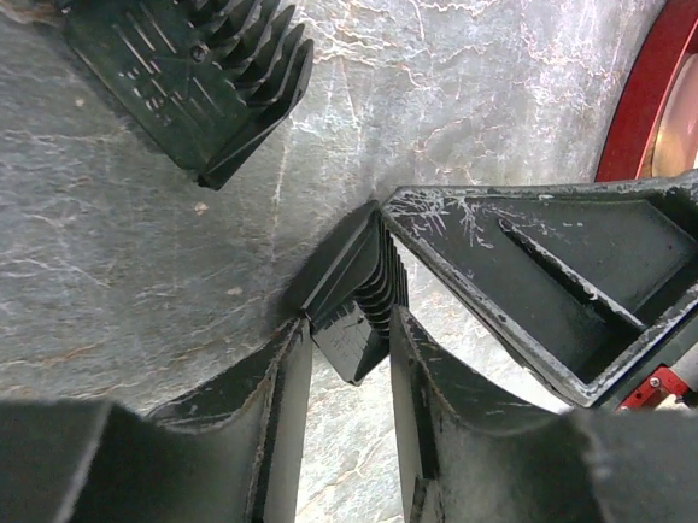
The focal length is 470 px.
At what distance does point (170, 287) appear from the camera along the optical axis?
4.49 inches

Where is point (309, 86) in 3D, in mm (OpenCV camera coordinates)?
(-11, -47, 125)

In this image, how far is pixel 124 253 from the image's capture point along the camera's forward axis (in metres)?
0.103

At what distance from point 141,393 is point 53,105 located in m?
0.069

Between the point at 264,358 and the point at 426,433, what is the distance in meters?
0.041

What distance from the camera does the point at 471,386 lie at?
0.087 metres

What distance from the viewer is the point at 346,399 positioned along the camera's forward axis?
186 millimetres

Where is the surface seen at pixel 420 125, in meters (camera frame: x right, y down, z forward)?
(0.025, -0.048, 0.166)

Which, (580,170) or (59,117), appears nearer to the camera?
(59,117)

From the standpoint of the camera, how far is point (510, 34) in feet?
0.627

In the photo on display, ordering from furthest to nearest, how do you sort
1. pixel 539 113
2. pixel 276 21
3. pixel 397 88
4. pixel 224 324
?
pixel 539 113 > pixel 397 88 > pixel 224 324 > pixel 276 21

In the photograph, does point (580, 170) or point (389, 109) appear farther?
point (580, 170)

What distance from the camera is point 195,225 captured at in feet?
0.373

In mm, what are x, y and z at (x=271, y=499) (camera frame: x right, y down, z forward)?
(-13, 41, 81)

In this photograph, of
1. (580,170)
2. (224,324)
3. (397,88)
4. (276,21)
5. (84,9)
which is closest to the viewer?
(84,9)

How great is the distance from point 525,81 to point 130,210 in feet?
0.599

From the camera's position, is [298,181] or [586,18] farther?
[586,18]

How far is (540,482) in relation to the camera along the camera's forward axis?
0.038 m

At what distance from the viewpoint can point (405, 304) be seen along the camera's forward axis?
7.11 inches

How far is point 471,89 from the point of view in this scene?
0.183 metres

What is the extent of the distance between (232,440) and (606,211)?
0.121 metres

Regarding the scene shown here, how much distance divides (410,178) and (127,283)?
0.103 metres
